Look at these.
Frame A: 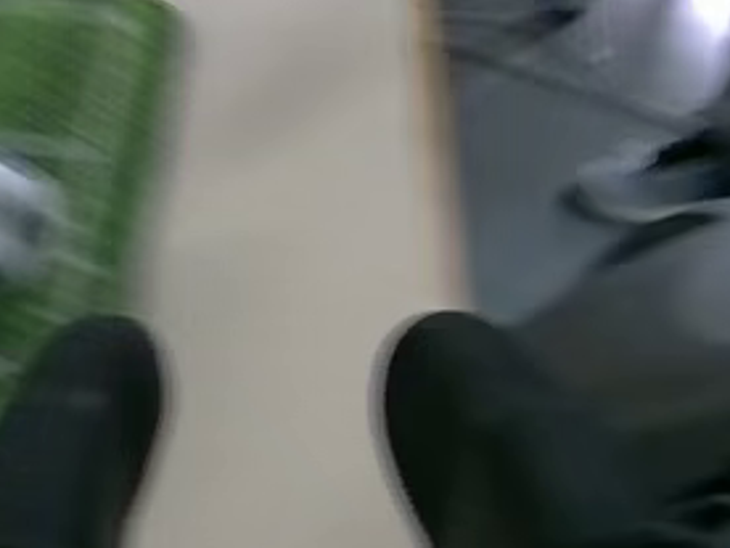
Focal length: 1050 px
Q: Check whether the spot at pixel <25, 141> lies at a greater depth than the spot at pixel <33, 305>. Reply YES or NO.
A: YES.
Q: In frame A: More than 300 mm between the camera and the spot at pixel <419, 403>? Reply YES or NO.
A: NO.
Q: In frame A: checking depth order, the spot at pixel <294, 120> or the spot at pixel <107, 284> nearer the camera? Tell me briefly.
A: the spot at pixel <107, 284>
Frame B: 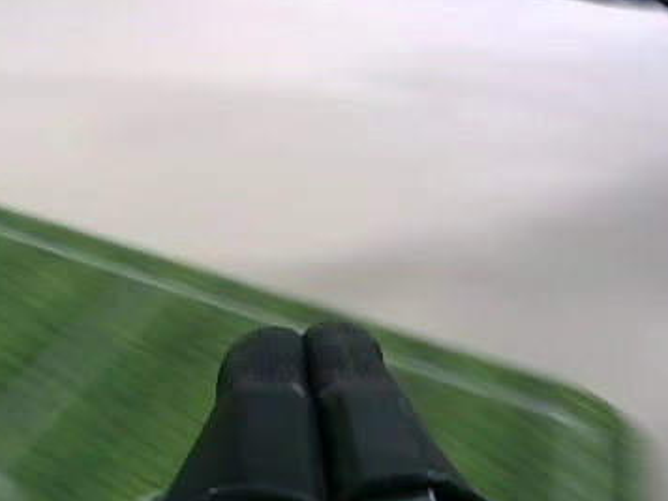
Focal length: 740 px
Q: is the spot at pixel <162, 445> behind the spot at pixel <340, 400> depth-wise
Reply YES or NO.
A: YES.
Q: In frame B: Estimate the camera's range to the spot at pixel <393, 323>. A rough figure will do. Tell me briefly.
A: Estimated at 175 mm.
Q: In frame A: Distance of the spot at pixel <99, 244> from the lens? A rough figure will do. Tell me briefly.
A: The depth is 169 mm.
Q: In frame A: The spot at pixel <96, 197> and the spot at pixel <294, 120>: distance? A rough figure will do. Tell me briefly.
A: It's about 46 mm.
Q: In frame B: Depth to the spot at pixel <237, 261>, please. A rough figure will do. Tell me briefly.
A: About 188 mm from the camera.
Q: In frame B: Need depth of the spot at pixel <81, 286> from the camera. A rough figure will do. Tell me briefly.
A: About 166 mm.
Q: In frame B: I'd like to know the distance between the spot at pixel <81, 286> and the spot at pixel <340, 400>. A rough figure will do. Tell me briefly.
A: 108 mm
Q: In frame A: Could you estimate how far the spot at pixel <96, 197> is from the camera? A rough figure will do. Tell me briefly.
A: Roughly 177 mm from the viewpoint.
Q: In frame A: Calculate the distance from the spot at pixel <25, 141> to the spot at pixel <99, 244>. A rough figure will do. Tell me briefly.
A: About 30 mm.
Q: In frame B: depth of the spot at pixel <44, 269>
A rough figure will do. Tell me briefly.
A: Maybe 169 mm.
